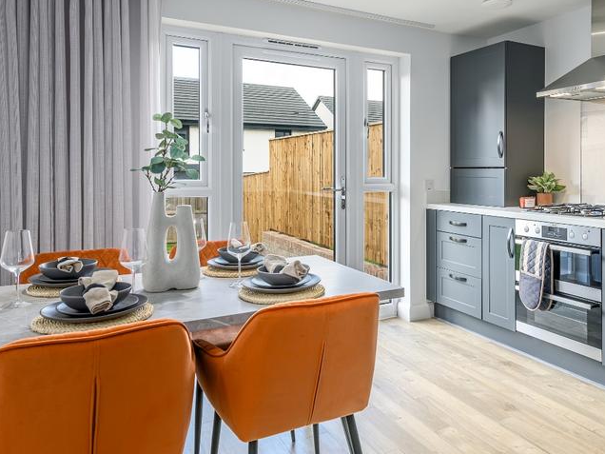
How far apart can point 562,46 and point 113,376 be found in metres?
3.91

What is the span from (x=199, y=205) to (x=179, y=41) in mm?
1126

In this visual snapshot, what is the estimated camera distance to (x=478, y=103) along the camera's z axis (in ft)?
13.0

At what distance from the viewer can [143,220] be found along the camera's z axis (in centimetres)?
304

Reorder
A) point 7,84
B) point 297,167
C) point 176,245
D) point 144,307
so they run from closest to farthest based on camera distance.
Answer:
point 144,307
point 176,245
point 7,84
point 297,167

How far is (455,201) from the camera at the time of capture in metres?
4.25

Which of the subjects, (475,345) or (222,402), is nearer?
(222,402)

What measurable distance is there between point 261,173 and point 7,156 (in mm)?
1648

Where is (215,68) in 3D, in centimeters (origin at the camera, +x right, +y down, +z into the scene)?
(-61, -112, 343)

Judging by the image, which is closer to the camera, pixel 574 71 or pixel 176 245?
pixel 176 245

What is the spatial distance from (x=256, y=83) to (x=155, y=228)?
2167 millimetres

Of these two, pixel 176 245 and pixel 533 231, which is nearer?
pixel 176 245

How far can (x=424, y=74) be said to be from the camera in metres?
4.11

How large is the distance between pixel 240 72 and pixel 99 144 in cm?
118

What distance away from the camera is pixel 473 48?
4.32 m

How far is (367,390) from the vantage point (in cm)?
165

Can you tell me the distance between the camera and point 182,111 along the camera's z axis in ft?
11.0

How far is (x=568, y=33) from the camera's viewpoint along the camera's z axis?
3.64m

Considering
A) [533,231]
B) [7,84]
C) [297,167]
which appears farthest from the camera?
[297,167]

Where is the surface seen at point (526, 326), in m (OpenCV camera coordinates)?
(1.51, 0.67, 3.33)

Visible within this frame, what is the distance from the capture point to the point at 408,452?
2243mm

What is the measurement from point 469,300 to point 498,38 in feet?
7.76

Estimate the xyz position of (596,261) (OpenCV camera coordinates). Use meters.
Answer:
(1.70, 0.19, 2.83)
